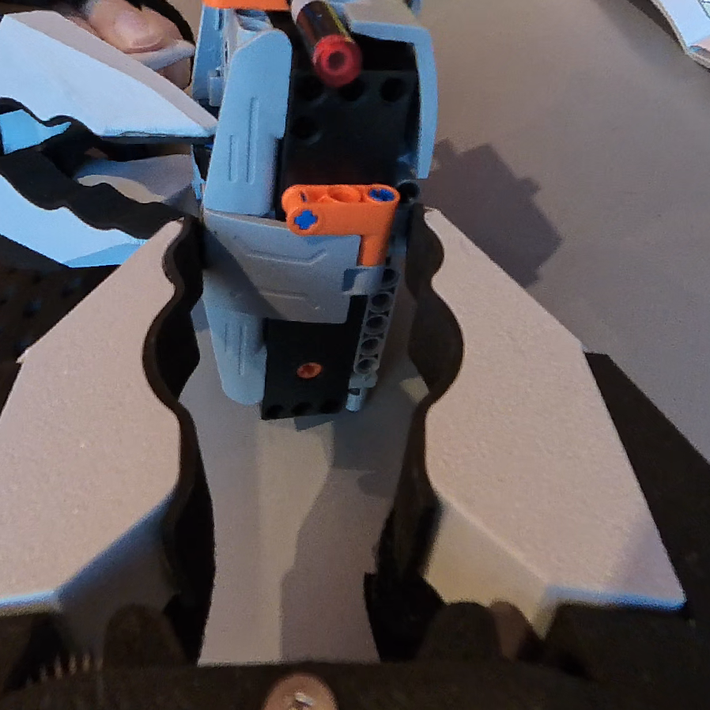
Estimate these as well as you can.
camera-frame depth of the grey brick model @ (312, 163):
12 cm
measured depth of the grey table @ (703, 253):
17 cm
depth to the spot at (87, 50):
14 cm
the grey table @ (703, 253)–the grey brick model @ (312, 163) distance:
11 cm
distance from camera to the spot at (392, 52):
12 cm
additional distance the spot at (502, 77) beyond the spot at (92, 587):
18 cm
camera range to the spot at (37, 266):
20 cm
